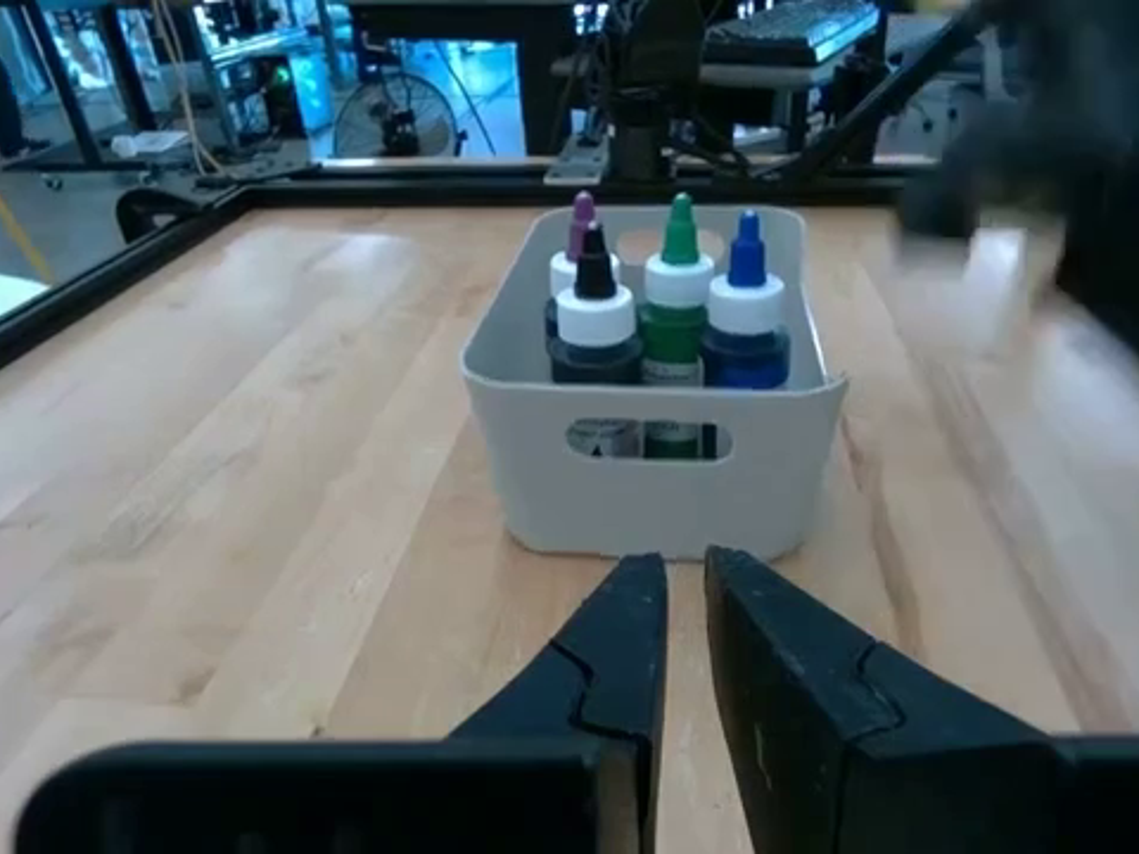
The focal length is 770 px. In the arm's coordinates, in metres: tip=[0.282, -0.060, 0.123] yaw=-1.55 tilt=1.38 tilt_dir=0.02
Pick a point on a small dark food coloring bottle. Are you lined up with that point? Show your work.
Small dark food coloring bottle: pixel (746, 342)
Where the gripper would land if lowered vertically: below the image
Offset right in the image ≈ 0.038 m
Offset up in the image ≈ 0.166 m
Image right, in the arm's axes = (cos(yaw), sin(yaw)) = (cos(-1.55), sin(-1.55)) = (0.021, -1.000)
Image up, in the arm's axes = (-sin(yaw), cos(yaw)) = (1.000, 0.021)
Move = offset right × image right + offset up × image up = 0.038 × (0.021, -1.000) + 0.166 × (1.000, 0.021) = (0.167, -0.035) m
Target = tip + move = (0.282, -0.060) + (0.167, -0.035) = (0.449, -0.095) m
Distance to move = √(0.167² + (-0.035)²) = 0.171 m
Lined up (within 0.02 m)? 0.171 ≥ 0.02, so no
